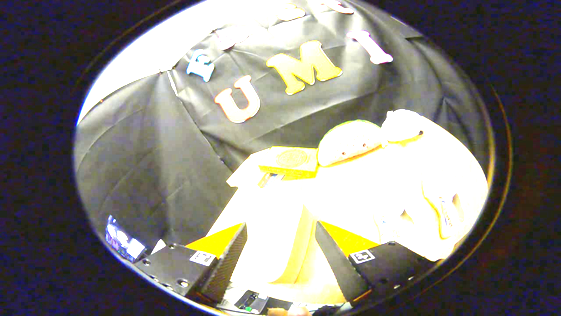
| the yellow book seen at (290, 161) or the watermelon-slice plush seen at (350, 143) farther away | yellow book |
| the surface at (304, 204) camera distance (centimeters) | 45.9 |
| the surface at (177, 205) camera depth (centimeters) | 71.2 |
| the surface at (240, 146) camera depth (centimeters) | 102.1 |
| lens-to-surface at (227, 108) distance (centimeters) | 88.3 |
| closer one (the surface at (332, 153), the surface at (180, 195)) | surface at (332, 153) |
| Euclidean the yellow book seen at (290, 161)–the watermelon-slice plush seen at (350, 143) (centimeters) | 28.0 |
